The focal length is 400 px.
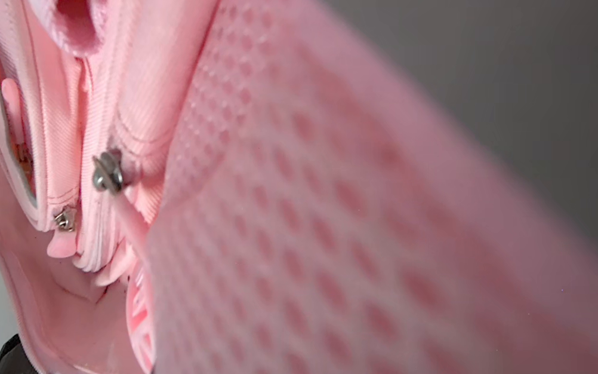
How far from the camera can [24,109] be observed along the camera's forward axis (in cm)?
15.0

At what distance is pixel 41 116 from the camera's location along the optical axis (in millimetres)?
134

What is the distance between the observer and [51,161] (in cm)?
14.8

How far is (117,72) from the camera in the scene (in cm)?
7.9

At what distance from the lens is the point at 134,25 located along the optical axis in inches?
2.70

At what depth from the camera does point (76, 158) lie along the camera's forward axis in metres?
0.149

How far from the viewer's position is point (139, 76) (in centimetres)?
7.5

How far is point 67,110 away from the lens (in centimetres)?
13.5

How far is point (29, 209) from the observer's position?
18.0 cm
